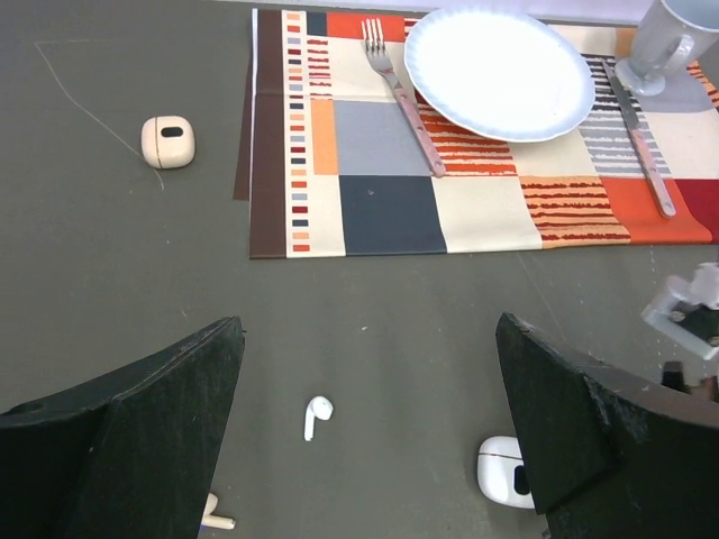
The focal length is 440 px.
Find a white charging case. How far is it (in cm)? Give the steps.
Location: (165, 135)
Endpoints: (141, 144), (193, 139)
Span in pixels = √((193 - 141)² + (144 - 139)²) = 52 px
Real span ≈ 4.5 cm
Depth = focal length · real span / span in pixels = 440 · 4.5 / 52 = 38.1 cm
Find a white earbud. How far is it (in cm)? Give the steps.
Location: (320, 409)
Endpoints: (304, 428), (328, 399)
Span in pixels = √((328 - 304)² + (428 - 399)²) = 38 px
Real span ≈ 2.6 cm
Depth = focal length · real span / span in pixels = 440 · 2.6 / 38 = 30.1 cm
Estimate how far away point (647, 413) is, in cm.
7.1
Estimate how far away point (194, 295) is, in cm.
35.5
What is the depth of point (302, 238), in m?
0.388
